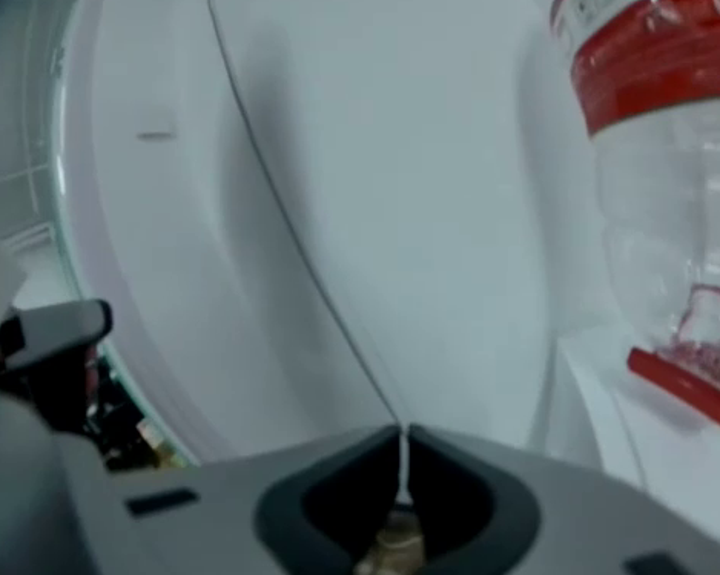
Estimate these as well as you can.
1. Distance of the point at 292,172 from the lens, in cm? Roughly is fine.
36 centimeters
2. What's the distance between the point at 366,243 and the point at 277,292, in cm? Roughly is fine.
23 centimeters
3. Q: distance between the point at 292,172 and the point at 237,379, in cm? Roughly is fine.
45 centimeters
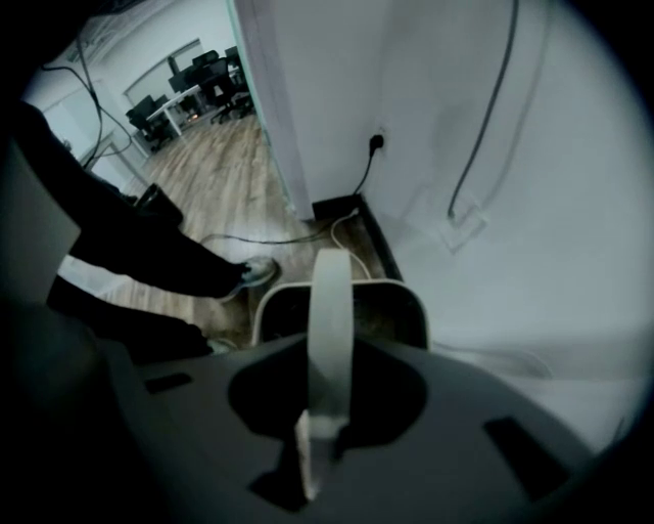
4. Distance of the point at 304,258 from the lens, in cm? Roughly is fine.
59 centimeters
5. What's the distance between the point at 427,149 and the point at 304,258, in cm? Roughly is fine.
51 centimeters
6. Q: distance between the point at 364,274 and the point at 312,149, in cm? Roughly is fine.
44 centimeters
